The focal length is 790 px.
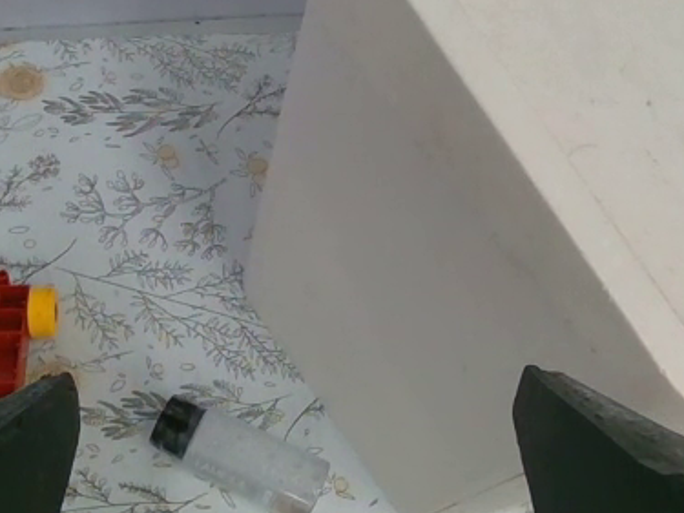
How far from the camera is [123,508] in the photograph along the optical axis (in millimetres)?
397

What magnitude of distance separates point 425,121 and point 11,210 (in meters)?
0.31

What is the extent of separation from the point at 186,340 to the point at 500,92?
277 millimetres

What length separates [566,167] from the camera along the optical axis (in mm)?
217

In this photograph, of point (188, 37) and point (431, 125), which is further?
point (188, 37)

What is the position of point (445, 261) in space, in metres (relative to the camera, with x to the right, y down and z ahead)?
(0.034, 0.002, 0.265)

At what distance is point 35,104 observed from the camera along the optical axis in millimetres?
491

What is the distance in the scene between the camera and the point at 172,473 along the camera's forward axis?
410mm

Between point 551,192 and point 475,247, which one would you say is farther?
point 475,247

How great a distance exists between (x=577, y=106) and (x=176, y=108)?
0.32 metres

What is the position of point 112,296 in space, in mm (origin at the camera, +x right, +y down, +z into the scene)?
(-133, 23, 446)

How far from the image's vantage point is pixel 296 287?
1.266ft

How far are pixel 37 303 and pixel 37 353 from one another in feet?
0.12

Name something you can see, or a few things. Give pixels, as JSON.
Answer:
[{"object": "black-capped clear bottle", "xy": [241, 457]}]

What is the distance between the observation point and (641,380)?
0.21m

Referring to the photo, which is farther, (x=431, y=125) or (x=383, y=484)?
(x=383, y=484)

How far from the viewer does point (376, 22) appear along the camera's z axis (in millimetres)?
234

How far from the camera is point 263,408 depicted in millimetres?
436
